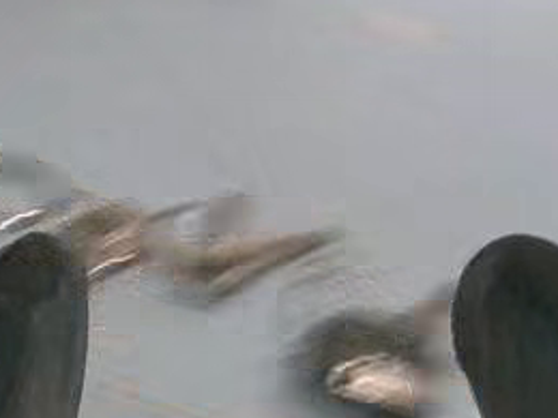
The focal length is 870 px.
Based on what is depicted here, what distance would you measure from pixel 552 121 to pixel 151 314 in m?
0.244

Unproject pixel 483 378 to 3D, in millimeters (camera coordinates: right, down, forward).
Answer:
(23, 20, 103)

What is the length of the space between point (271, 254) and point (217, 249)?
0.053 ft

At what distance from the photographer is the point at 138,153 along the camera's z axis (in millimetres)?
316

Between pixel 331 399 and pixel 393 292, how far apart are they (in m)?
0.053

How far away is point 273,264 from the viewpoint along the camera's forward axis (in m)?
0.259

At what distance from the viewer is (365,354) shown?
215 millimetres

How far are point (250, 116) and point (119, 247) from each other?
125 millimetres

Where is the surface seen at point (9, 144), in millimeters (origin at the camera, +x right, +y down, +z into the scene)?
(-98, -23, 309)

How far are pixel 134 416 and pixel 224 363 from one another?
2.9cm

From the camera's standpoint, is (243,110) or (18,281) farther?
(243,110)

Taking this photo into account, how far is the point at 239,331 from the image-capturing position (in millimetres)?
230

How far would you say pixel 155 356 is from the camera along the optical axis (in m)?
0.217

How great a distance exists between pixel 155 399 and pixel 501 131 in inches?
9.17

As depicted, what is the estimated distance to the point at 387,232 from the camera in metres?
0.285

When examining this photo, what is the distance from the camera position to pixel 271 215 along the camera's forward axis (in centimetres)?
28.6

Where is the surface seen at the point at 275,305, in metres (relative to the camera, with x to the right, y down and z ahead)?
(-0.002, 0.027, 0.242)

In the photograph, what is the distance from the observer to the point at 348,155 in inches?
13.34

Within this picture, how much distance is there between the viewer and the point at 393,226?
0.953ft
